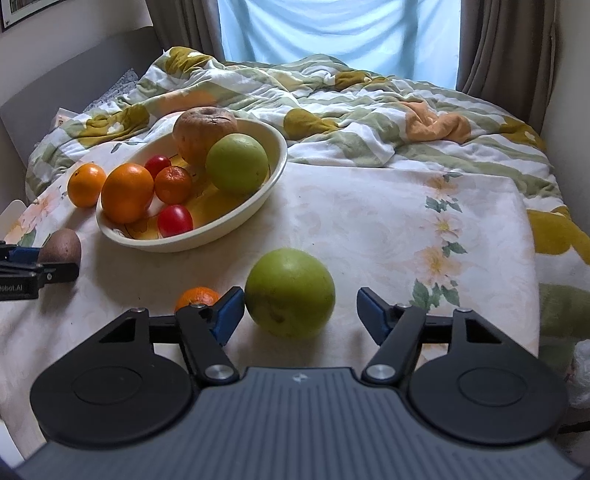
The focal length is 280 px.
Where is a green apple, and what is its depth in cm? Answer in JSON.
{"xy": [290, 292], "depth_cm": 11.9}
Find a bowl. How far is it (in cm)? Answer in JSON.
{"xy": [269, 137], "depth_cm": 27.0}
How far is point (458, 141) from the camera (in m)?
0.634
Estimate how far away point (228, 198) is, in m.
0.243
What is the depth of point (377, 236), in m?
0.209
